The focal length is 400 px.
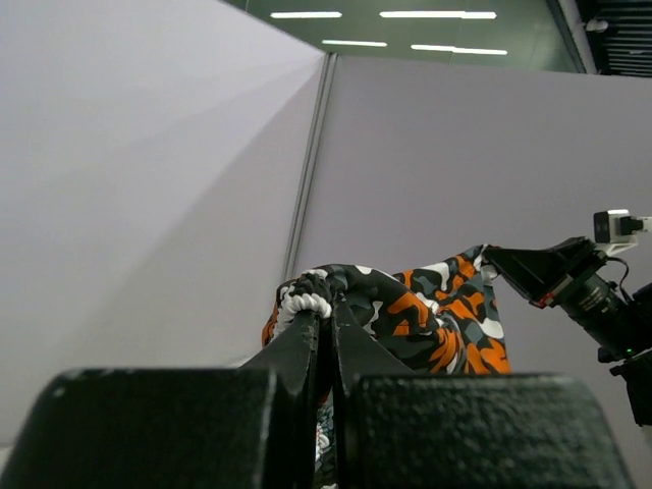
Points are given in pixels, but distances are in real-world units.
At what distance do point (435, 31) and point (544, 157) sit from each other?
243.5 centimetres

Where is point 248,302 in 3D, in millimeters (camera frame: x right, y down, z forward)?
(-231, 162, 1194)

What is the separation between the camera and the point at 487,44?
309.7 cm

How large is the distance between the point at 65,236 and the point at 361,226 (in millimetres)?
682

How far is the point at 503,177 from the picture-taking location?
2.881 feet

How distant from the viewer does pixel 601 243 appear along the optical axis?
0.470 m

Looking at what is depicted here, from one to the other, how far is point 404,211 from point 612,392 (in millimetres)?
579

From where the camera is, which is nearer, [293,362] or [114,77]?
[293,362]

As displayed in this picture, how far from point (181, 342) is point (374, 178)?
26.20 inches

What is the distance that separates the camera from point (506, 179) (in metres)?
0.874

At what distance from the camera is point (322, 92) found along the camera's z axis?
1116 millimetres

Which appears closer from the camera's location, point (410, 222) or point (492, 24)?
point (410, 222)

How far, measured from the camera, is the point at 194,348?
1.090m

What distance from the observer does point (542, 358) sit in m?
0.851

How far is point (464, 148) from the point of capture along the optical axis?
36.35 inches

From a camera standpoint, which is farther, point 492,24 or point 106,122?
point 492,24

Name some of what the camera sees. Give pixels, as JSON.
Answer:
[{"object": "white braided cord", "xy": [304, 303]}]

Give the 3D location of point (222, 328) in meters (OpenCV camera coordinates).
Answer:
(-0.295, 0.232, 1.148)
